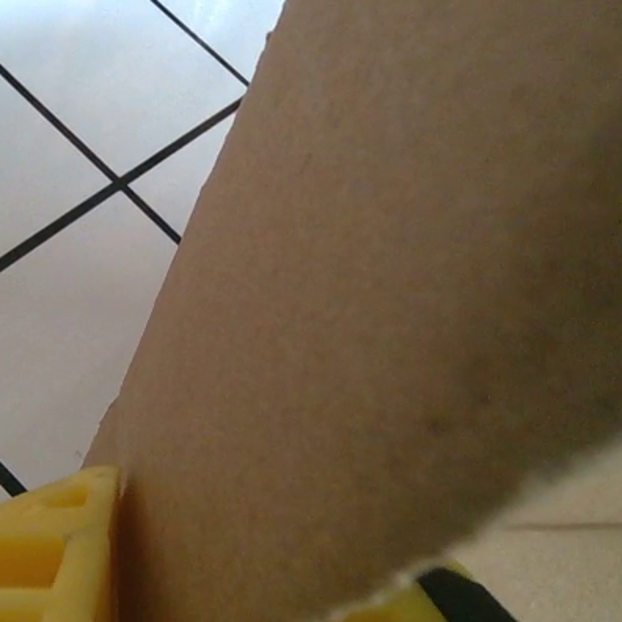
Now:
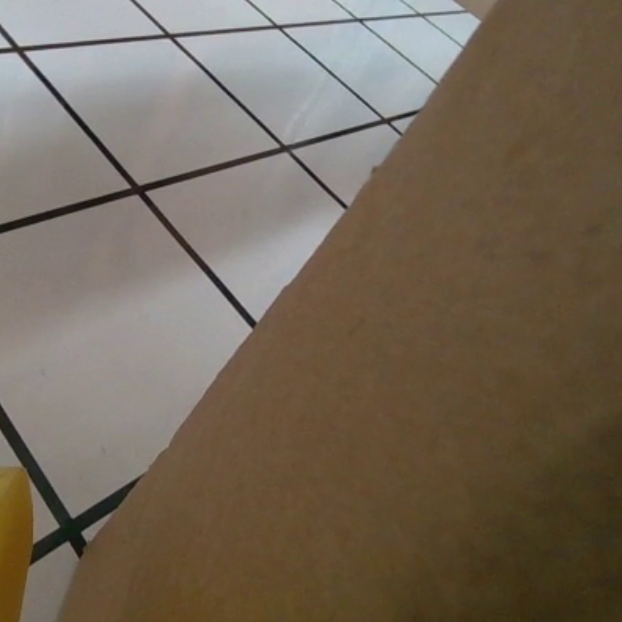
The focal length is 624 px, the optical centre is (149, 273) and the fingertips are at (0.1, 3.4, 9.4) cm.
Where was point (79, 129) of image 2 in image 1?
[41, 117]
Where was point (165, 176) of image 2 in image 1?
[145, 157]
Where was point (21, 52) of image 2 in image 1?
out of view
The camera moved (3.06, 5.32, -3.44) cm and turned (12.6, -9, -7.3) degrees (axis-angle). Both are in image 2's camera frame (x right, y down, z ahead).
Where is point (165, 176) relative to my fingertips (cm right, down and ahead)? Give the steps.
Same point in image 1: (145, 157)
Lens distortion: small
With the camera's turn undone = (145, 157) rotated by (-12.6, 9, 7.3) degrees = (249, 302)
Shift in y = 302 - 176 = 126 px
Pixels from centre = 302 - 273 = 29 px
Depth = (focal length × move down - pixels from centre × move ahead) / shift = (624 × 5.32 - 29 × (-3.44)) / 126 = (3319.68 - (-99.76)) / 126 = 3419.44 / 126 = 27.1 cm
Right of the camera = (x - centre x) × depth / focal length = (165 - 149) × 27.1 / 624 = 0.7 cm
Down from the camera = (y - centre y) × depth / focal length = (176 - 273) × 27.1 / 624 = -4.2 cm
Offset = (right, down, depth) - fingertips = (0.7, -4.2, 27.1) - (0.1, 3.4, 9.4) = (0.6, -7.6, 17.7) cm
Between the fingers? no
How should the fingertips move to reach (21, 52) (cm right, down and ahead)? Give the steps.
Same point in image 1: out of view, so can't triangulate
Depth ≈ 29.5 cm
Right of the camera = (x - centre x) × depth / focal length = (21 - 149) × 29.5 / 624 = -6.1 cm
Down from the camera = (y - centre y) × depth / focal length = (52 - 273) × 29.5 / 624 = -10.4 cm
Offset = (right, down, depth) - fingertips = (-6.1, -10.4, 29.5) - (0.1, 3.4, 9.4) = (-6.2, -13.8, 20.1) cm
Between the fingers? no
